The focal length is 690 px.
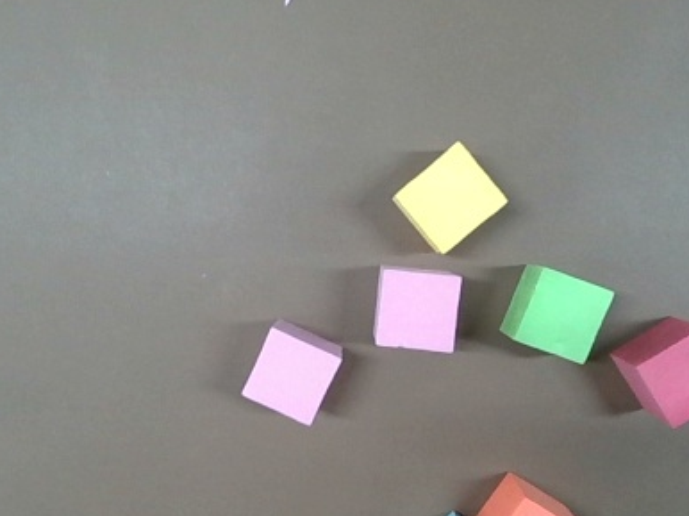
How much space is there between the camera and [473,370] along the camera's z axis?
23.40 inches

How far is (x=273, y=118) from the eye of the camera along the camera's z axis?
1.936ft

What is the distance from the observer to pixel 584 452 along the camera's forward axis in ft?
1.949

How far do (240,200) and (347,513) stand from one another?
0.290m

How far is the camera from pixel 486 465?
23.47 inches

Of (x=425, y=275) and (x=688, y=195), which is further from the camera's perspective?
(x=688, y=195)

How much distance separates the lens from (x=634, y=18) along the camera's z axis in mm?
582

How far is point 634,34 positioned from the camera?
0.582m

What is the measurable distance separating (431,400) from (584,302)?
0.508ft

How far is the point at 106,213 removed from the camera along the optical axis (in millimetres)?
595

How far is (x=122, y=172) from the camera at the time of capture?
59.4 cm

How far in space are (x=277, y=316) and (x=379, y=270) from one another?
0.096m

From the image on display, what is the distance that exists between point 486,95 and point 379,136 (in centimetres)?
9.4

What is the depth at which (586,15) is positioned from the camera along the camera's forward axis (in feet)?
1.911

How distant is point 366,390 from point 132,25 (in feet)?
1.190

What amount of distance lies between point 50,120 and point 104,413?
25.6 cm

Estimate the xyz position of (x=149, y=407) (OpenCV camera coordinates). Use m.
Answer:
(-0.173, 0.133, 0.600)

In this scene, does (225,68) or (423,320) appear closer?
(423,320)

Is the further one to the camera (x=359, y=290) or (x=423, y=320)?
(x=359, y=290)

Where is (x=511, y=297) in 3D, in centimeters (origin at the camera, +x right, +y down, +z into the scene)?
(14.2, 3.4, 59.1)

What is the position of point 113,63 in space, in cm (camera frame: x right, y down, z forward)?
(-19.3, -16.1, 59.1)
